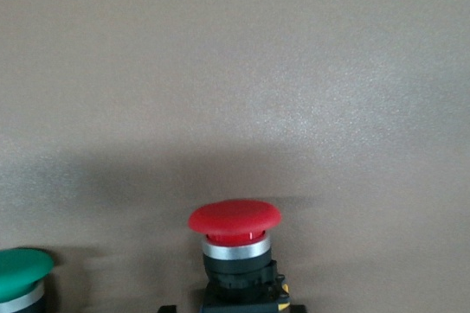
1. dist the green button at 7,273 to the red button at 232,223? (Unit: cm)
9.6 cm
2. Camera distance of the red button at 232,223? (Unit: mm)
133 mm
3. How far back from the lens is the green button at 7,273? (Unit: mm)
137 mm
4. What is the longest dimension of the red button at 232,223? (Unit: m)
0.037 m
